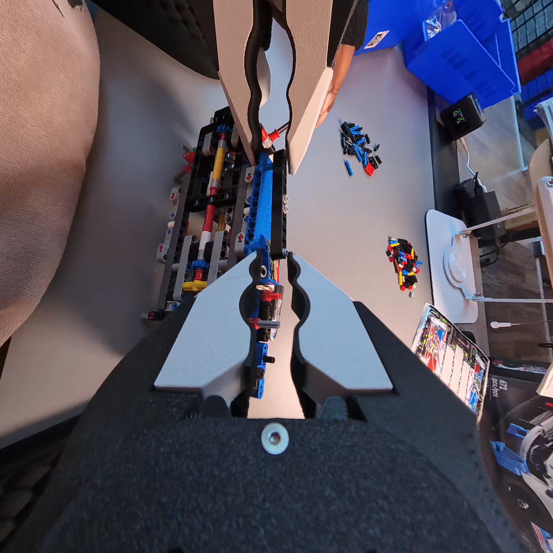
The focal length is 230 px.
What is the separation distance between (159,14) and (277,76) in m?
0.150

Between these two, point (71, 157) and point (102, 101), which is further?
point (102, 101)

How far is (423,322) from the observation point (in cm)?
40.2

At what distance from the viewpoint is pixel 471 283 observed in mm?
502

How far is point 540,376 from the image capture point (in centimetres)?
41.0

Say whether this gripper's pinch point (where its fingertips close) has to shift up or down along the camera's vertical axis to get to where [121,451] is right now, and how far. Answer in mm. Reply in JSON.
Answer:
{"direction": "down", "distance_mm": 53}

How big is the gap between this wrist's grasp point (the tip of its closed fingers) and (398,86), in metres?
0.557

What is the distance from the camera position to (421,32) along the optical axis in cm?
45.7

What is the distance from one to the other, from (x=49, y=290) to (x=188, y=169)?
0.158 meters

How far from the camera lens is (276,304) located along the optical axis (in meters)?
0.181

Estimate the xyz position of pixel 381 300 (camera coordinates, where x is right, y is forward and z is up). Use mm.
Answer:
(165, 366, -38)

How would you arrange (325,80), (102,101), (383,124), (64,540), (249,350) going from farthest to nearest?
(383,124)
(102,101)
(325,80)
(249,350)
(64,540)

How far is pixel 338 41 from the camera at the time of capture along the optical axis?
4.88 inches

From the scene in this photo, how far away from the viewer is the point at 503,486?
15.52 inches

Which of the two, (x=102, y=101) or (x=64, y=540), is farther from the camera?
(x=102, y=101)

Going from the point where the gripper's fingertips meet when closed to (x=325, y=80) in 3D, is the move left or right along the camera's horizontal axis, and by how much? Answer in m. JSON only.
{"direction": "right", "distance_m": 0.029}

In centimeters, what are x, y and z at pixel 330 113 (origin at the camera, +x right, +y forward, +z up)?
(8.5, 36.6, 25.7)

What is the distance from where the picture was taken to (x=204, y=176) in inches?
8.34

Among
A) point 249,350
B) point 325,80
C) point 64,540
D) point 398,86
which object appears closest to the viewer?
point 64,540

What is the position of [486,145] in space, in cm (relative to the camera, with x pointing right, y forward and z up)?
(225.8, 249.6, 140.5)

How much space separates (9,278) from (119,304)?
0.070 meters

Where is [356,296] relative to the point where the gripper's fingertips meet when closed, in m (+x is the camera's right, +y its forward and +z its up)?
(0.117, 0.188, -0.044)

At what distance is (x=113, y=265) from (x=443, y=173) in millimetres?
643

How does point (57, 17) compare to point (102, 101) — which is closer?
point (57, 17)

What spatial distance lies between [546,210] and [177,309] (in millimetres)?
493

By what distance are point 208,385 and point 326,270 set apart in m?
0.274

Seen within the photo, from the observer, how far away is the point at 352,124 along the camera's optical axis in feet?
1.251
